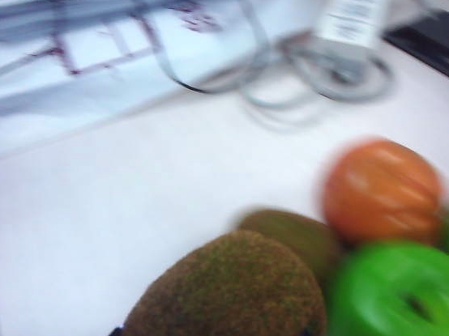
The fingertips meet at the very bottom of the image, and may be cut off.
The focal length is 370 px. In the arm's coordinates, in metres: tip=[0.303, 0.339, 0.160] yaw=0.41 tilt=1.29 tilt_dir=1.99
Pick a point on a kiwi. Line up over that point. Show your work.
Kiwi: pixel (221, 321)
Where the gripper would land: (209, 334)
Offset right in the image: about 0.004 m
Offset up in the image: about 0.001 m
Image right, in the arm's axes = (cos(yaw), sin(yaw)) = (cos(0.41), sin(0.41)) = (0.917, 0.399)
Image up, in the arm's axes = (-sin(yaw), cos(yaw)) = (-0.399, 0.917)
Move = offset right * image right + offset up * image up = 0.004 * (0.917, 0.399) + 0.001 * (-0.399, 0.917) = (0.003, 0.003) m
Goal = tip + move = (0.303, 0.339) + (0.003, 0.003) = (0.306, 0.342) m
Distance to move = sqrt(0.003^2 + 0.003^2) = 0.004 m
Lined up to begin with (within 0.02 m)? 0.004 < 0.02, so yes
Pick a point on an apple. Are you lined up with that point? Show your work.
Apple: pixel (414, 316)
Where the gripper would land: (209, 334)
Offset right in the image: about 0.080 m
Offset up in the image: about 0.032 m
Image right, in the arm's axes = (cos(yaw), sin(yaw)) = (cos(0.41), sin(0.41)) = (0.917, 0.399)
Image up, in the arm's axes = (-sin(yaw), cos(yaw)) = (-0.399, 0.917)
Move = offset right * image right + offset up * image up = 0.080 * (0.917, 0.399) + 0.032 * (-0.399, 0.917) = (0.061, 0.061) m
Goal = tip + move = (0.303, 0.339) + (0.061, 0.061) = (0.364, 0.400) m
Distance to move = sqrt(0.061^2 + 0.061^2) = 0.086 m
Lined up (within 0.02 m)? 0.086 >= 0.02, so no
